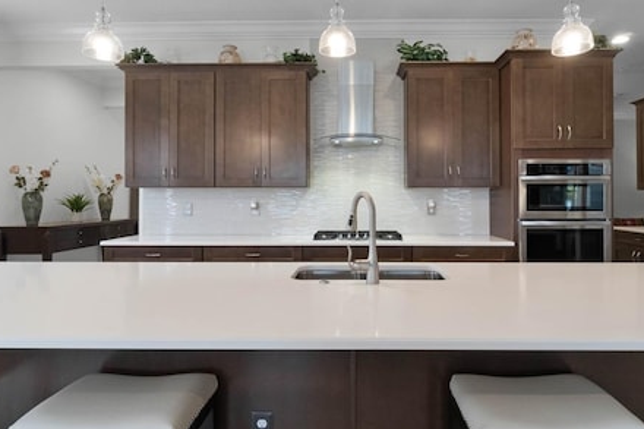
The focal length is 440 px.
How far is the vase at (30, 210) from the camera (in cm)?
447.3
